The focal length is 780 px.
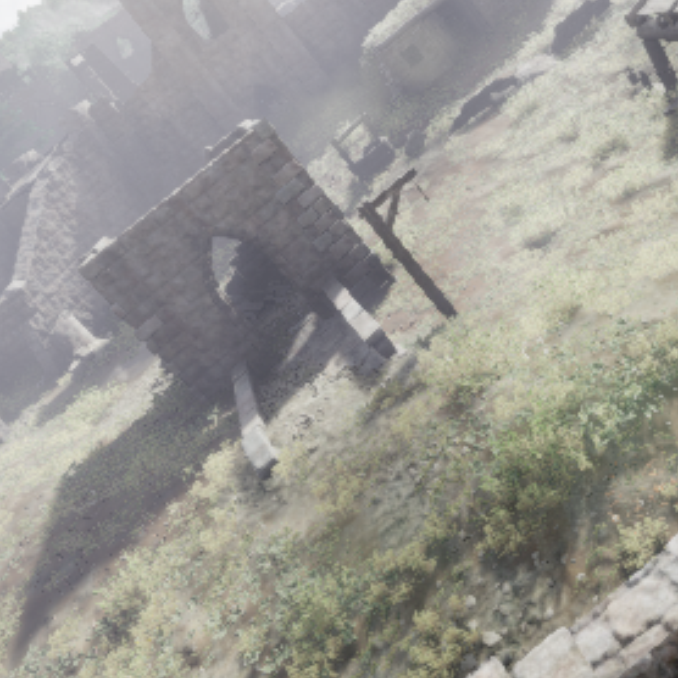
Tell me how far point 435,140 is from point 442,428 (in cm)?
1770

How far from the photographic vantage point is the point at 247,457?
16.7m

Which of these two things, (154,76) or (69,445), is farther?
(154,76)

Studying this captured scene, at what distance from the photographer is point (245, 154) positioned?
2027 centimetres

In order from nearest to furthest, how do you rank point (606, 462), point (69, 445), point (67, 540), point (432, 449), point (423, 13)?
point (606, 462) < point (432, 449) < point (67, 540) < point (69, 445) < point (423, 13)

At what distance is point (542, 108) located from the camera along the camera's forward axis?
25.0 meters

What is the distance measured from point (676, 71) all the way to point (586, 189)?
600cm

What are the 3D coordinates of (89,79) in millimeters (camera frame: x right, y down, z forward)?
(-14564, -15416, 45007)

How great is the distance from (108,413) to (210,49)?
2040 centimetres

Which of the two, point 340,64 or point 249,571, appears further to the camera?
point 340,64

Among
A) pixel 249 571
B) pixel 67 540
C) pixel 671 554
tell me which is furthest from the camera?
pixel 67 540

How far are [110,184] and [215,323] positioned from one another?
1999cm

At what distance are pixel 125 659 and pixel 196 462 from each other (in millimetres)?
3943

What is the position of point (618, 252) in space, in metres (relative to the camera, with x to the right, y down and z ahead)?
(5.96, -1.89, 16.09)

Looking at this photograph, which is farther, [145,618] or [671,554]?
[145,618]

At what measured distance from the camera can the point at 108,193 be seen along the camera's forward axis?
38.0 meters

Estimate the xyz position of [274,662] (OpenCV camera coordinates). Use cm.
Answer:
(-86, 456, 1300)

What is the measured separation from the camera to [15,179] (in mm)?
40992

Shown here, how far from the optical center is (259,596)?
46.4 feet

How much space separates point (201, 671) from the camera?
1398cm

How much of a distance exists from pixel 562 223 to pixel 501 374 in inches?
253

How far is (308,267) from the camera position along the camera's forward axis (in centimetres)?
2144

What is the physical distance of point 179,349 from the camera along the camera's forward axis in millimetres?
21406
